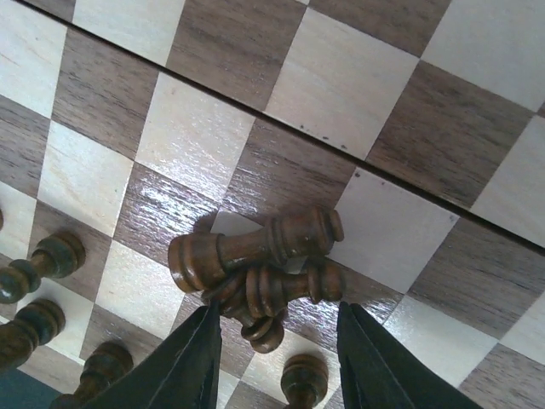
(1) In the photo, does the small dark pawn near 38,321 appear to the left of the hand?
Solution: Yes
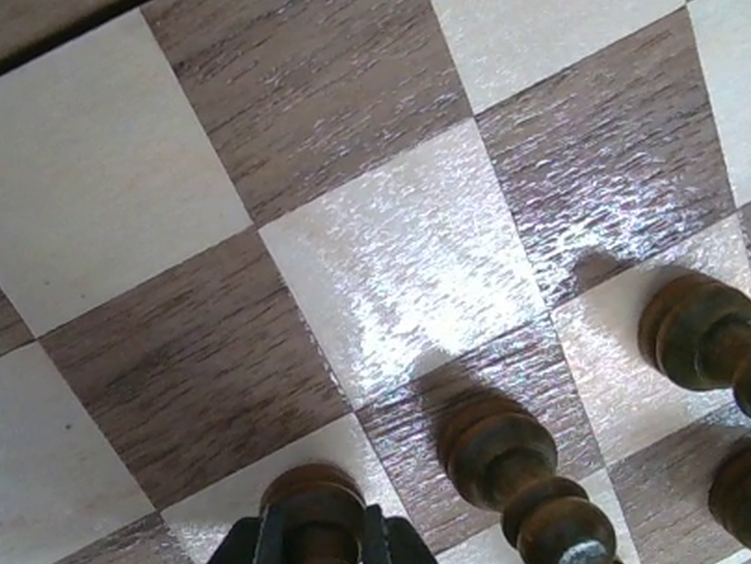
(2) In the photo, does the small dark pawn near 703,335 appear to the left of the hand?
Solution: No
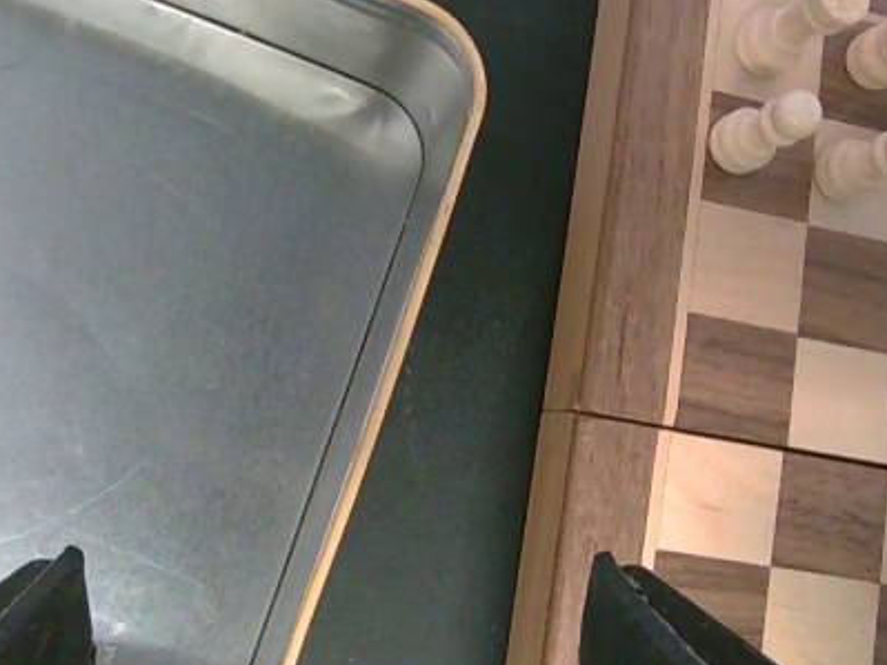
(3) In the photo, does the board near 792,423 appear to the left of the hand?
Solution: No
